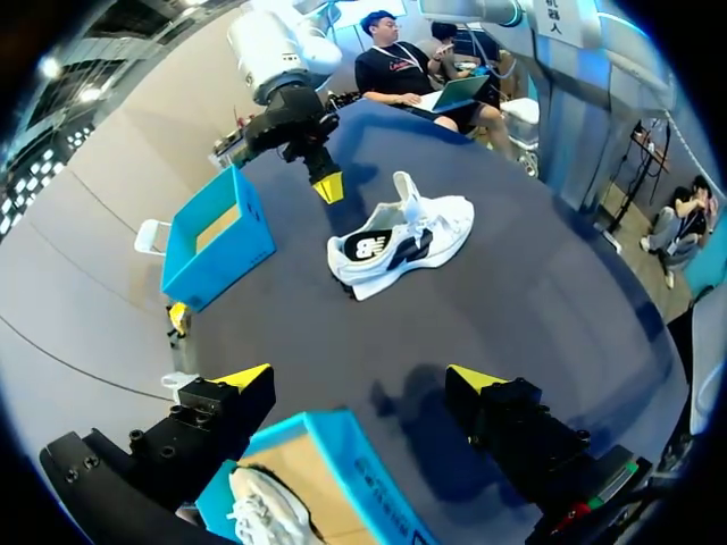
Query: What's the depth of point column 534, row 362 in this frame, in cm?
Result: 29.1
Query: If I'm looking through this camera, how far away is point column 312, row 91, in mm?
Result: 258
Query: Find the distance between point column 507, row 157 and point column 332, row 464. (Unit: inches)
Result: 68.7
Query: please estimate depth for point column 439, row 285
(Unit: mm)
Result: 407
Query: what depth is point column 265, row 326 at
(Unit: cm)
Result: 47.6
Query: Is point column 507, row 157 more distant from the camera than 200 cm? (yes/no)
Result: no
